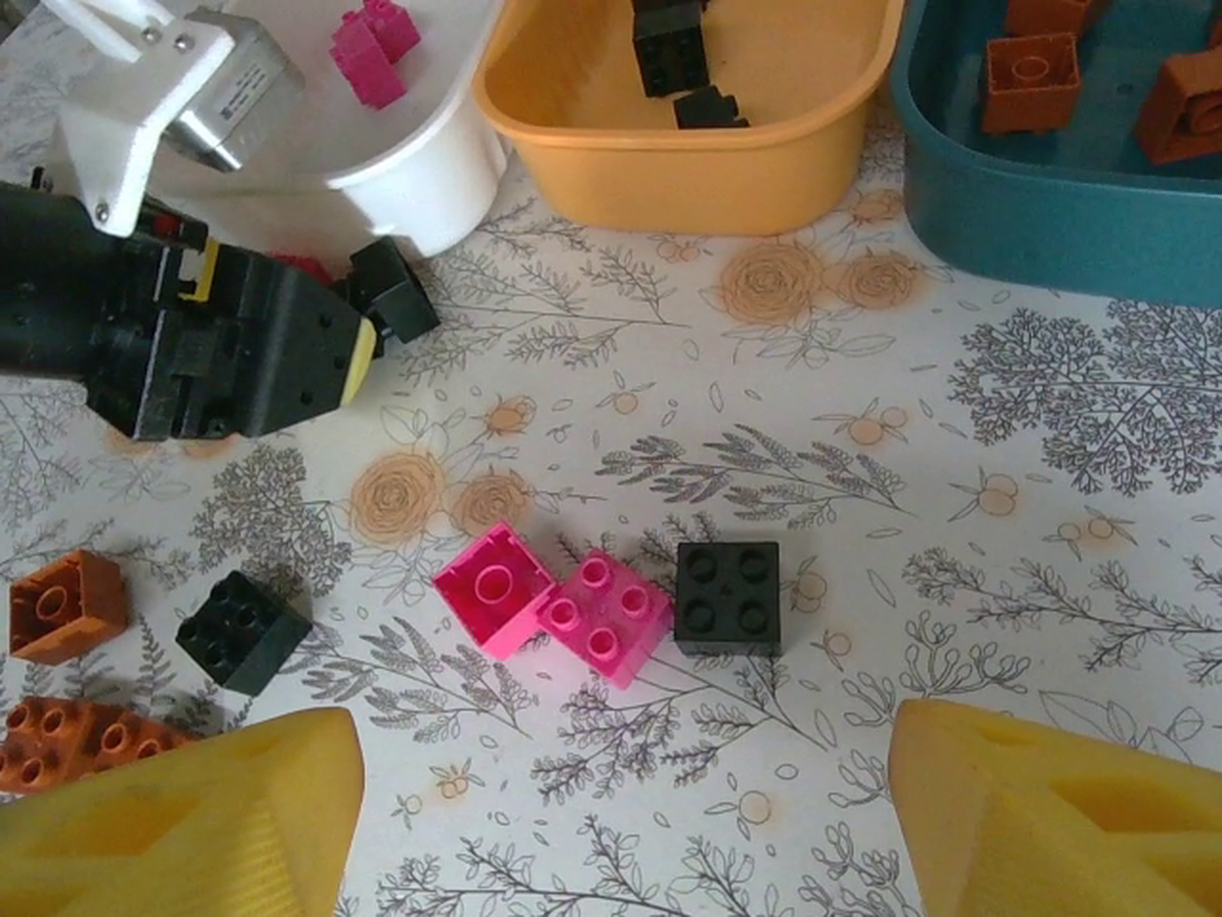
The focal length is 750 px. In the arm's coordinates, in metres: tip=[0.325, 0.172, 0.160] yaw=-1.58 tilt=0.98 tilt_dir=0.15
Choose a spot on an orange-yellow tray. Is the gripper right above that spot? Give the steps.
Orange-yellow tray: pixel (573, 144)
Spot straight below the gripper: (736, 824)
Offset right in the image ≈ -0.032 m
Offset up in the image ≈ 0.220 m
Image right, in the arm's axes = (cos(yaw), sin(yaw)) = (cos(-1.58), sin(-1.58)) = (-0.009, -1.000)
Image up, in the arm's axes = (-sin(yaw), cos(yaw)) = (1.000, -0.009)
Move = offset right * image right + offset up * image up = -0.032 * (-0.009, -1.000) + 0.220 * (1.000, -0.009) = (0.220, 0.030) m
Goal = tip + move = (0.325, 0.172) + (0.220, 0.030) = (0.545, 0.202) m
Length of the move = sqrt(0.220^2 + 0.030^2) = 0.222 m
Lined up (within 0.02 m)? 0.222 >= 0.02, so no
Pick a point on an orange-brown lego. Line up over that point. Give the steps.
Orange-brown lego: pixel (67, 602)
Spot straight below the gripper: (736, 824)
Offset right in the image ≈ -0.244 m
Offset up in the image ≈ 0.081 m
Image right, in the arm's axes = (cos(yaw), sin(yaw)) = (cos(-1.58), sin(-1.58)) = (-0.009, -1.000)
Image up, in the arm's axes = (-sin(yaw), cos(yaw)) = (1.000, -0.009)
Move = offset right * image right + offset up * image up = -0.244 * (-0.009, -1.000) + 0.081 * (1.000, -0.009) = (0.083, 0.243) m
Goal = tip + move = (0.325, 0.172) + (0.083, 0.243) = (0.408, 0.415) m
Length of the move = sqrt(0.083^2 + 0.243^2) = 0.257 m
Lined up already (within 0.02 m)? 0.257 >= 0.02, so no
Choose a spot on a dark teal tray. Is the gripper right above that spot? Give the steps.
Dark teal tray: pixel (1070, 220)
Spot straight below the gripper: (736, 824)
Offset right in the image ≈ 0.124 m
Offset up in the image ≈ 0.161 m
Image right, in the arm's axes = (cos(yaw), sin(yaw)) = (cos(-1.58), sin(-1.58)) = (-0.009, -1.000)
Image up, in the arm's axes = (-sin(yaw), cos(yaw)) = (1.000, -0.009)
Move = offset right * image right + offset up * image up = 0.124 * (-0.009, -1.000) + 0.161 * (1.000, -0.009) = (0.160, -0.125) m
Goal = tip + move = (0.325, 0.172) + (0.160, -0.125) = (0.485, 0.047) m
Length of the move = sqrt(0.160^2 + (-0.125)^2) = 0.203 m
Lined up (within 0.02 m)? 0.203 >= 0.02, so no
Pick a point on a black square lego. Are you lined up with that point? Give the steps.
Black square lego: pixel (728, 597)
Spot straight below the gripper: (736, 824)
Offset right in the image ≈ 0.004 m
Offset up in the image ≈ 0.061 m
Image right, in the arm's axes = (cos(yaw), sin(yaw)) = (cos(-1.58), sin(-1.58)) = (-0.009, -1.000)
Image up, in the arm's axes = (-sin(yaw), cos(yaw)) = (1.000, -0.009)
Move = offset right * image right + offset up * image up = 0.004 * (-0.009, -1.000) + 0.061 * (1.000, -0.009) = (0.061, -0.005) m
Goal = tip + move = (0.325, 0.172) + (0.061, -0.005) = (0.386, 0.167) m
Length of the move = sqrt(0.061^2 + (-0.005)^2) = 0.061 m
Lined up (within 0.02 m)? 0.061 >= 0.02, so no
